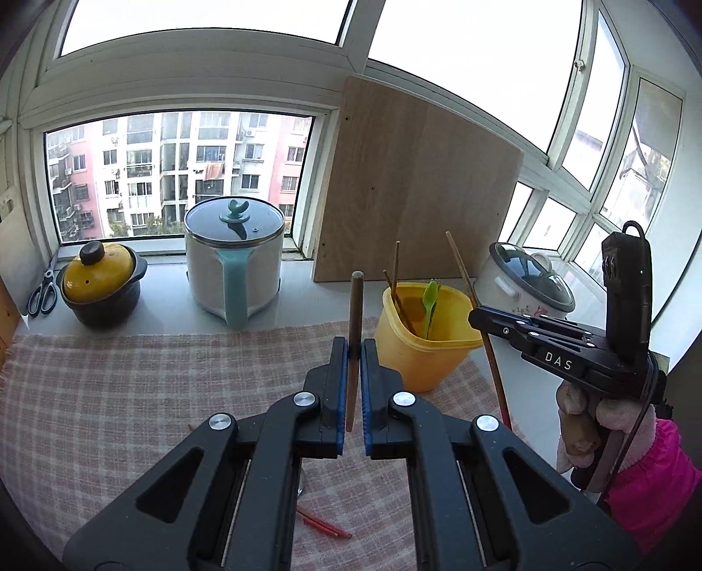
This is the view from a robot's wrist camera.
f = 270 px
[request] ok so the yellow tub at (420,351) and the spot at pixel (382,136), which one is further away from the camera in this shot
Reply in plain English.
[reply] The farther one is the spot at pixel (382,136).
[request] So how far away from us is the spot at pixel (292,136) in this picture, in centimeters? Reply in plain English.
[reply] It's 49.4 cm away.
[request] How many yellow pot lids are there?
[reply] There is one yellow pot lid.
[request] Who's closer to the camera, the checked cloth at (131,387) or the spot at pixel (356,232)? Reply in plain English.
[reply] The checked cloth at (131,387) is closer to the camera.
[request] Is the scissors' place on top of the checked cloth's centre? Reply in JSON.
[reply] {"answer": "no"}
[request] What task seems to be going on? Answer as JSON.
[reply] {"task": "moving chopsticks and utensils with a gripper, likely into or out of the yellow container"}
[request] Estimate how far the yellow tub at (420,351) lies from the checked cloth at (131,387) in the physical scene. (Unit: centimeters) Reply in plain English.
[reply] Somewhere around 39.5 cm.
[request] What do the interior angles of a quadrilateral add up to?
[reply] The interior angles of a quadrilateral add up to 360 degrees.
